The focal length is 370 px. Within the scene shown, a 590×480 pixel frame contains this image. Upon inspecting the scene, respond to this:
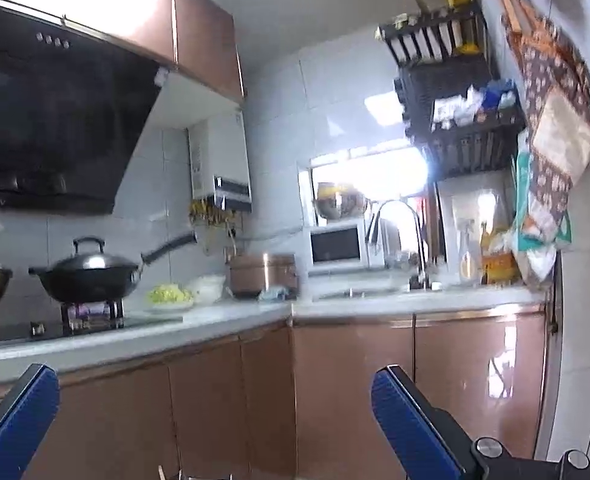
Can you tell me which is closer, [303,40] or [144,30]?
[144,30]

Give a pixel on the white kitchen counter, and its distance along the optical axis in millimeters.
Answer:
[124, 342], 690 millimeters

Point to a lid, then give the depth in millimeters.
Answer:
[90,259], 891 millimeters

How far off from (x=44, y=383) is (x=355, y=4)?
201.7 centimetres

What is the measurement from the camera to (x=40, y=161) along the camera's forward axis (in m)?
0.87

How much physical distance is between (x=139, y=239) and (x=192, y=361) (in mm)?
776

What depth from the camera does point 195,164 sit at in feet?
5.79

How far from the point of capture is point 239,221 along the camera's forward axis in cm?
210.6

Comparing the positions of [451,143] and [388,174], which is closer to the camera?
[451,143]

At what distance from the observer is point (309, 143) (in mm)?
1977

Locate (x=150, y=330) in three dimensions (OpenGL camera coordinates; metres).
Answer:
(-0.334, -0.212, -0.810)

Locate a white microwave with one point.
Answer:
(336,245)

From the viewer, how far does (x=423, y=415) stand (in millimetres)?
89

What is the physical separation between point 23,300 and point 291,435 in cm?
108.3

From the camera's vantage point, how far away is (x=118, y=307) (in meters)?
0.98

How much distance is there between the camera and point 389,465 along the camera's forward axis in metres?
1.13

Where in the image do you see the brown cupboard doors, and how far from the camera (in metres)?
[210, 415], 0.907 metres

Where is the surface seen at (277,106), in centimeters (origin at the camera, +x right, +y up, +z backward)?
(-8.0, 76.7, -206.9)

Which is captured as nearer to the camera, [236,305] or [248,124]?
[236,305]

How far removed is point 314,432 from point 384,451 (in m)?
0.28

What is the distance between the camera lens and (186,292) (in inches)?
52.67
